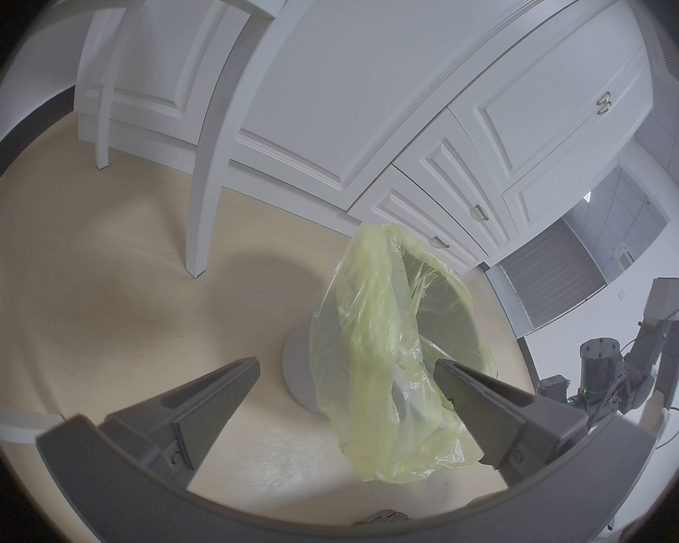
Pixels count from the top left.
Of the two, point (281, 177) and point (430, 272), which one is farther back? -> point (281, 177)
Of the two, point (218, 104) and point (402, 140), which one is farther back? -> point (402, 140)
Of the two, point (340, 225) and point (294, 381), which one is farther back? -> point (340, 225)
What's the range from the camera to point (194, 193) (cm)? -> approx. 17.6 cm
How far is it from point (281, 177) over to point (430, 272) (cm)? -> approx. 38.0 cm
